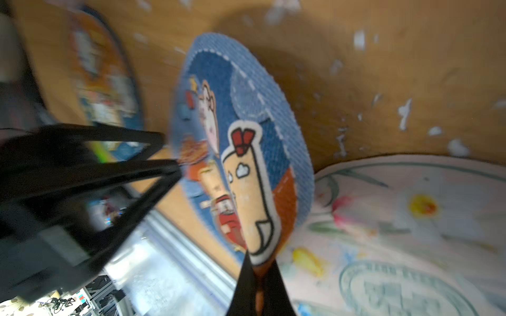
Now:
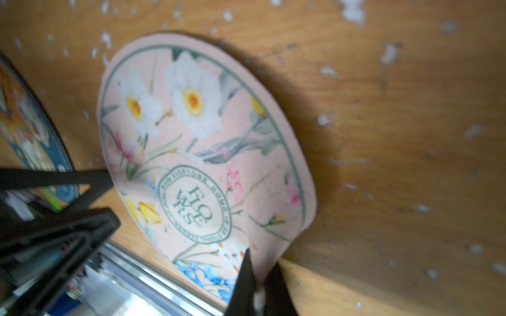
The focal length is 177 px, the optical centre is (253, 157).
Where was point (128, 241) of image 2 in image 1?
[177, 215]
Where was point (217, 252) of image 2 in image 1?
hidden
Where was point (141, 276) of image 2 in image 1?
[177, 243]
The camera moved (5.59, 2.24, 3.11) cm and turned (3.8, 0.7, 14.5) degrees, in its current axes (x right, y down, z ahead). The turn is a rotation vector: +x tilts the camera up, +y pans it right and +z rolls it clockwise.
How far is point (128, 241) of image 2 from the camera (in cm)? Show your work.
Same point in image 1: (177, 215)
Lens distortion: small
With the camera's turn undone = (177, 215) rotated by (-3.8, -0.7, -14.5) degrees = (191, 247)
Parallax in x = 191 - 128 = 63 px
Pixels from centre = 191 - 253 = -62 px
Depth = (focal length * move right - pixels from centre * move ahead) / parallax = (177 * 5.59 - (-62) * 3.11) / 63 = (989.43 - (-192.82)) / 63 = 1182.25 / 63 = 18.8 cm
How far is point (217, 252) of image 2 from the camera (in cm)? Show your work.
Same point in image 1: hidden, so can't triangulate
Depth by eye: about 11.3 cm
